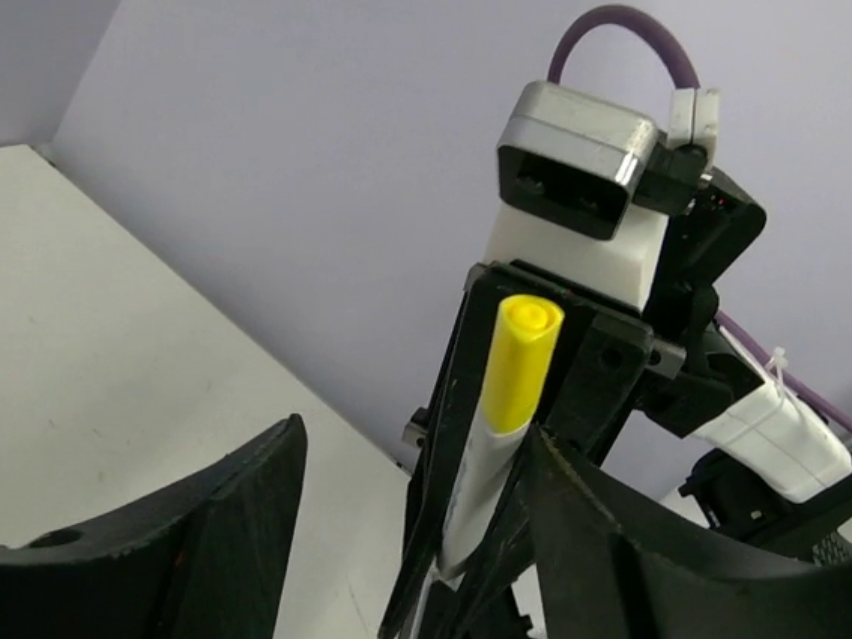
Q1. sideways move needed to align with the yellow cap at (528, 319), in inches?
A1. 1 to the right

